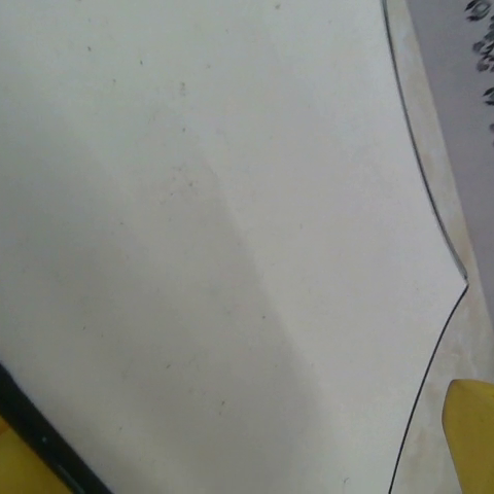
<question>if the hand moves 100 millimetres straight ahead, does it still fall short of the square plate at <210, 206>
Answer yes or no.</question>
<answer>no</answer>
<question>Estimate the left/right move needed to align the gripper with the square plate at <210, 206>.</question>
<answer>From here, 24 millimetres to the left.</answer>
